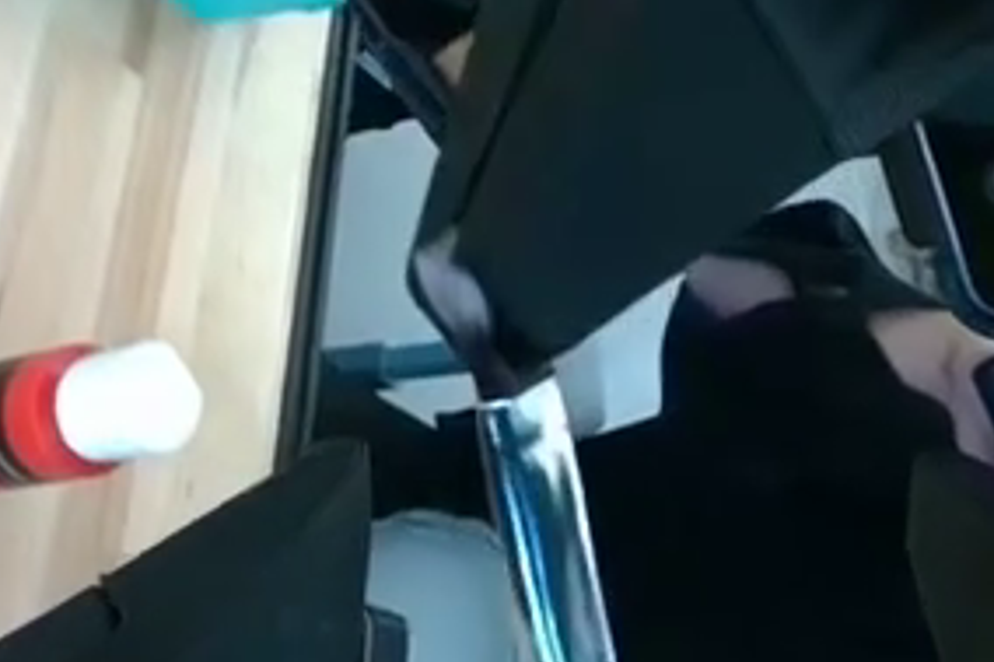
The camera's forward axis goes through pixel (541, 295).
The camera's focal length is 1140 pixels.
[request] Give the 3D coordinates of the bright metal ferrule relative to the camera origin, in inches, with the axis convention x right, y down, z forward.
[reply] (0.0, 1.1, 3.9)
